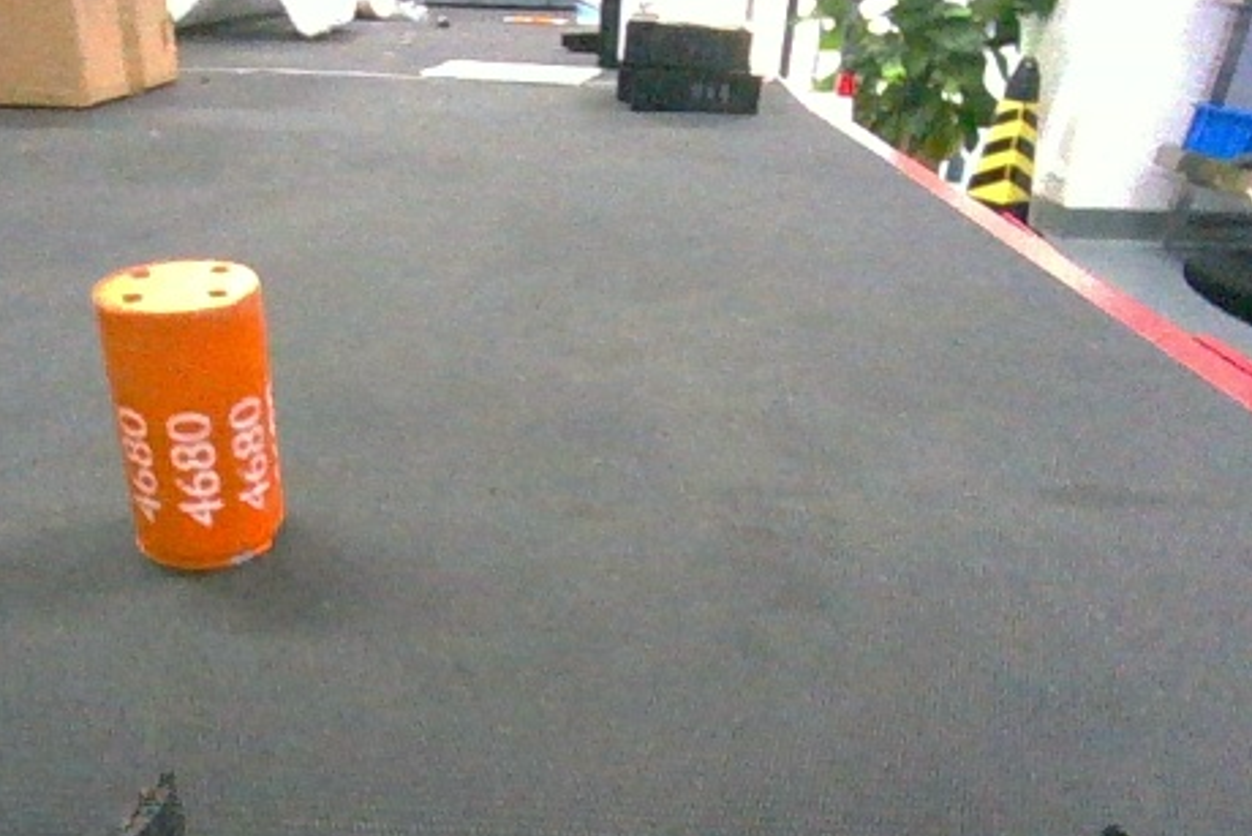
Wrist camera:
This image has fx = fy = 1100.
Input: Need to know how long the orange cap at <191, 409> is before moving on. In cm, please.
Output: 9 cm
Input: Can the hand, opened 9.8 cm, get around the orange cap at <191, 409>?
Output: yep
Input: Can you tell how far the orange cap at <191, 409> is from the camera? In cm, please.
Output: 30 cm
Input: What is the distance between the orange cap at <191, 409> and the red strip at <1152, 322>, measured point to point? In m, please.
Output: 0.53 m
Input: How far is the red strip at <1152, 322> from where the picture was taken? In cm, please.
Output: 58 cm
